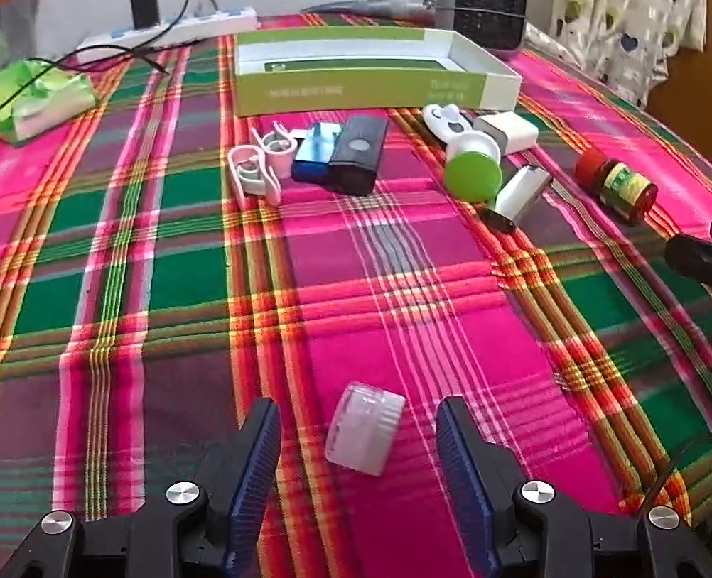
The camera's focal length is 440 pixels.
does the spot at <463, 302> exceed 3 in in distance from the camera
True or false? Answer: True.
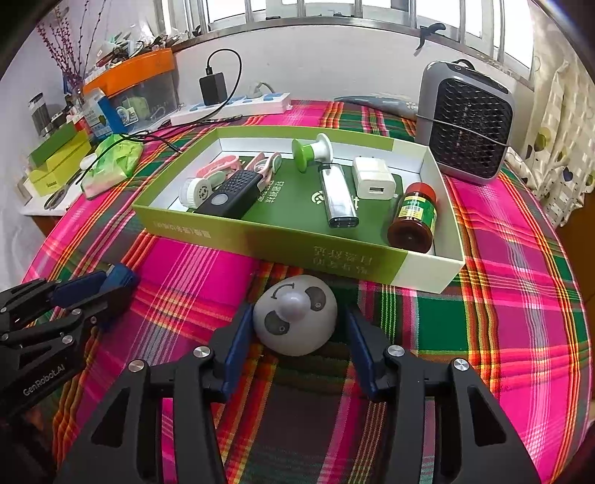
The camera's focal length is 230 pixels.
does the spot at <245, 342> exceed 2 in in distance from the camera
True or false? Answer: True.
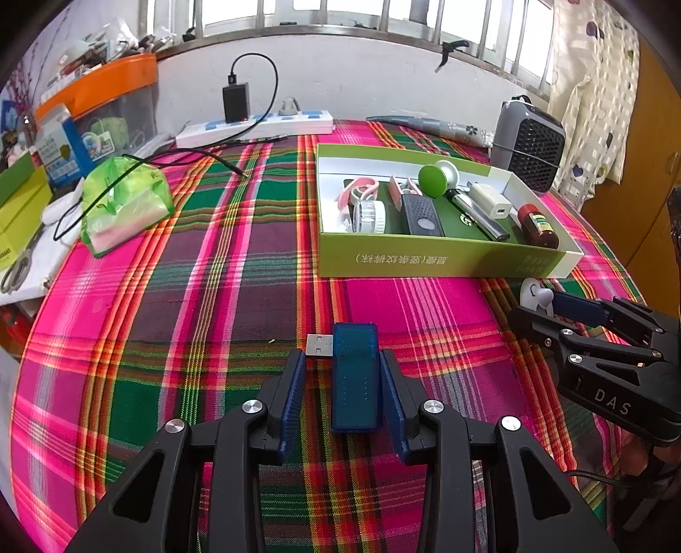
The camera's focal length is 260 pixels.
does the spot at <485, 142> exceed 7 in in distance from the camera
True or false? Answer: True.
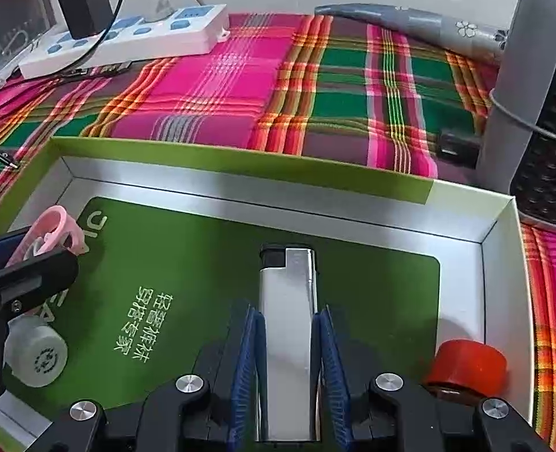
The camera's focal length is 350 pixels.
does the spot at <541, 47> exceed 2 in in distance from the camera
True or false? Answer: True.
